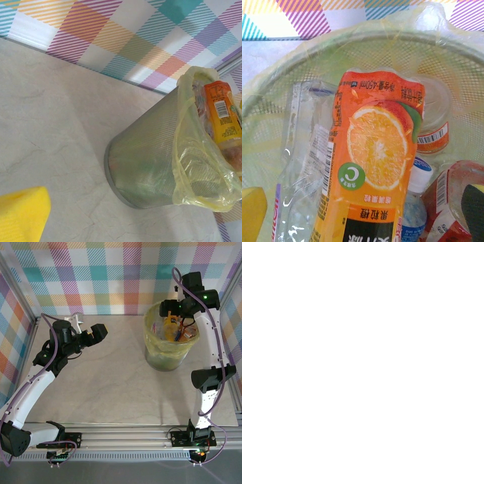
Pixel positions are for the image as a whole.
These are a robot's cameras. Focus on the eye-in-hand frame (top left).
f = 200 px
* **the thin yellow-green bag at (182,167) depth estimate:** 32 centimeters
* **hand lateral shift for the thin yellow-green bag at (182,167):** 6 centimeters to the right
